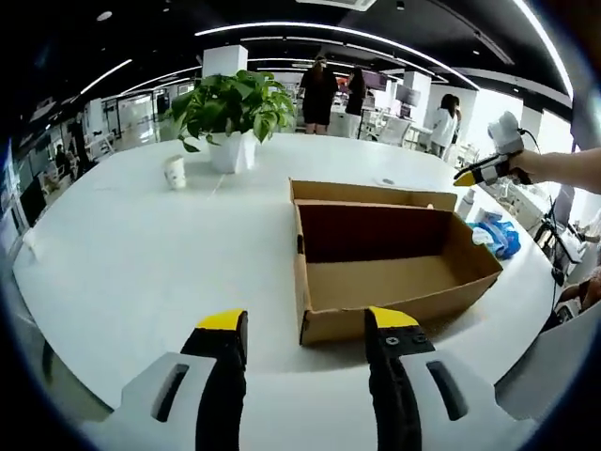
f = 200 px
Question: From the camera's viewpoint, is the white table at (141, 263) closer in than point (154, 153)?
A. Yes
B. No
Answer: A.

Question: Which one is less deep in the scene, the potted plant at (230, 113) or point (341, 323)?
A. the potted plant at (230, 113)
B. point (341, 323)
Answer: B.

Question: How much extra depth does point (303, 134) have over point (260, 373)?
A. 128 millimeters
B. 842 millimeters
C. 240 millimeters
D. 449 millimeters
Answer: B.

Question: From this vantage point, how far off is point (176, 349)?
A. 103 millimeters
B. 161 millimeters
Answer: B.

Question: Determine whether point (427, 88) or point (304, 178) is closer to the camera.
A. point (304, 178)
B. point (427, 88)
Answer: A.

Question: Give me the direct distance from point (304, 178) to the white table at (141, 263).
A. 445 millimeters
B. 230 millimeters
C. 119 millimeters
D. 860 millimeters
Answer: A.

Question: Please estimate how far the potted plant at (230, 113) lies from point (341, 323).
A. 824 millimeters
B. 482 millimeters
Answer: B.

